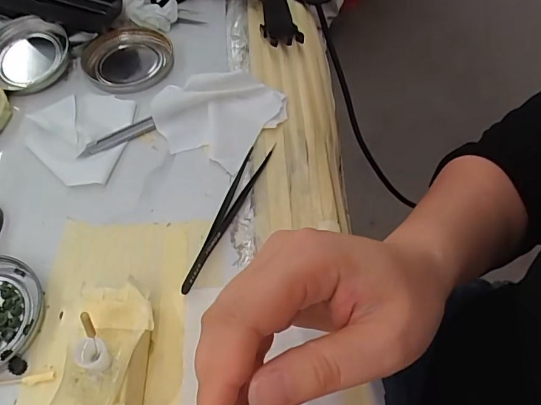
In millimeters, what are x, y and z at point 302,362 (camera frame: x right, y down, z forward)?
(11, 57, 149)

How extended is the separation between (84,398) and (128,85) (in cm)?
25.7

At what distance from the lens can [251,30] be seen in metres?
0.397

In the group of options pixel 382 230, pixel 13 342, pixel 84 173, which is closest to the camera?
pixel 13 342

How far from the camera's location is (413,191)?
178.7 cm

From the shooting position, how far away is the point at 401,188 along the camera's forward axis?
1.772 meters

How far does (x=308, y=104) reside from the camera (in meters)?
0.349

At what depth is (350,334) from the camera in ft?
0.521

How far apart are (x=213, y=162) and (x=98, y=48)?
167 millimetres

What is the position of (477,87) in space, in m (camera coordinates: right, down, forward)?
(0.757, -0.420, 1.646)

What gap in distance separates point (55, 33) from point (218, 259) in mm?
272

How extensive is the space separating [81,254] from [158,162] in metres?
0.088

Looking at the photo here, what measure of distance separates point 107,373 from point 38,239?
0.419ft

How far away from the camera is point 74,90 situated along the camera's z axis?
1.187 feet

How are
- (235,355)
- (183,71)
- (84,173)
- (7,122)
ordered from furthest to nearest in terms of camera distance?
(183,71)
(7,122)
(84,173)
(235,355)

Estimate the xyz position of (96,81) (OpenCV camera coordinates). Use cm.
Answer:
(-14.9, -10.3, 36.3)

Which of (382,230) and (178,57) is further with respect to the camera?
(382,230)

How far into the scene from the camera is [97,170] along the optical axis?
12.10 inches

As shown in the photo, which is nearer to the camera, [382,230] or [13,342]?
[13,342]

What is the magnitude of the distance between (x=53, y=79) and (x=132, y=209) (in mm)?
161

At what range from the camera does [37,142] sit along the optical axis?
1.042ft

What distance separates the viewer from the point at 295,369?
0.147 meters

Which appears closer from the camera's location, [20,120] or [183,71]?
[20,120]
